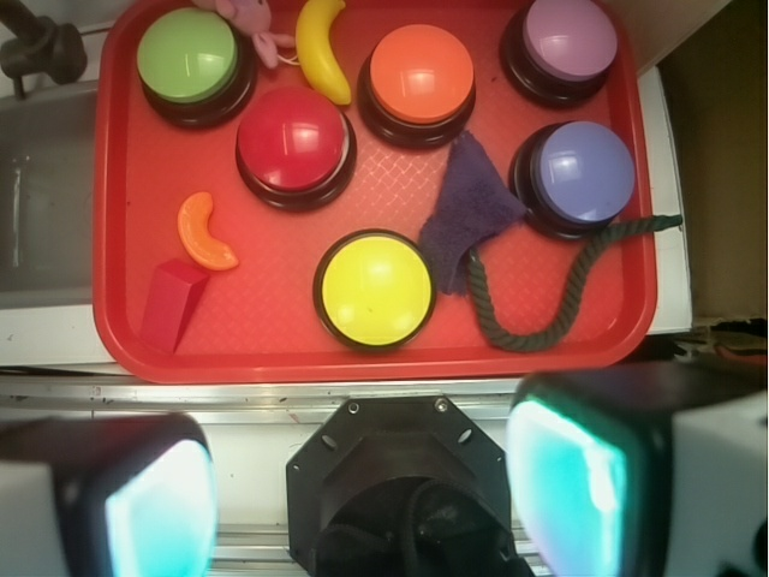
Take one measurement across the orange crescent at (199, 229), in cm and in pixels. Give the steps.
Physical size ≈ 5.5 cm
Edges: (187, 199), (218, 271)
Apparent size = √((218 − 187)² + (271 − 199)²) = 78 px
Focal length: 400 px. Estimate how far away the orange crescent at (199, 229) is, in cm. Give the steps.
Depth = focal length × physical size ÷ apparent size = 400 × 5.5 ÷ 78 = 28.2 cm
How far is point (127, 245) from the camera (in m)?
0.289
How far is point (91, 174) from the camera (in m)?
0.294
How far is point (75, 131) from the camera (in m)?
0.296
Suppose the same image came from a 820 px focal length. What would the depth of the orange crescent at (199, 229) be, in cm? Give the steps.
Depth = focal length × physical size ÷ apparent size = 820 × 5.5 ÷ 78 = 57.8 cm
